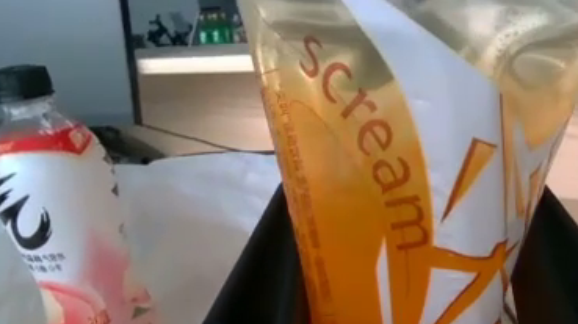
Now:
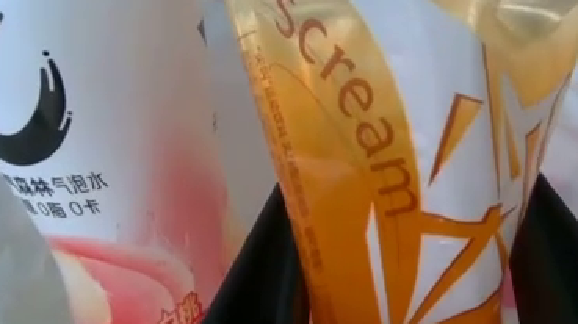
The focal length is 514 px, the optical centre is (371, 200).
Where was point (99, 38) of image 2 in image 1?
[64, 199]
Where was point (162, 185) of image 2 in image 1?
[90, 258]
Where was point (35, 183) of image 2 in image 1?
[34, 256]
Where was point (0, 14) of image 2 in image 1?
[28, 193]
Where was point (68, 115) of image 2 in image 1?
[50, 228]
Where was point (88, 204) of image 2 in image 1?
[56, 265]
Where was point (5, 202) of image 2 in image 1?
[21, 266]
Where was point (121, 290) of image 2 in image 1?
[69, 307]
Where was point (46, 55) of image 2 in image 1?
[43, 207]
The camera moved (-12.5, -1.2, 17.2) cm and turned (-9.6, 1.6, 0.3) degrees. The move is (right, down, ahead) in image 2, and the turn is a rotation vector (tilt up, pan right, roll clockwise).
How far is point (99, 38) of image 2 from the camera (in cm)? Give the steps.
In image 1: (64, 199)
Lens distortion: small
Without the rotation = (64, 199) rotated by (9.6, -1.6, -0.3) degrees = (39, 113)
Parallax in y = 113 - 38 = 75 px
Pixels from centre = 113 - 200 = -87 px
Depth = (focal length · move down - pixels from centre · move ahead) / parallax = (514 · (-1.2) - (-87) · 17.2) / 75 = (-616.8 - (-1496.4)) / 75 = 879.6 / 75 = 11.7 cm
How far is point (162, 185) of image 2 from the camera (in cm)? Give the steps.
In image 1: (90, 258)
Lens distortion: small
Without the rotation = (90, 258) rotated by (9.6, -1.6, -0.3) degrees = (73, 173)
Parallax in x = 73 - 162 = -89 px
Pixels from centre = 73 - 371 = -298 px
Depth = (focal length · move right - pixels from centre · move ahead) / parallax = (514 · (-12.5) - (-298) · 17.2) / (-89) = (-6425 - (-5125.6)) / (-89) = -1299.4 / (-89) = 14.6 cm
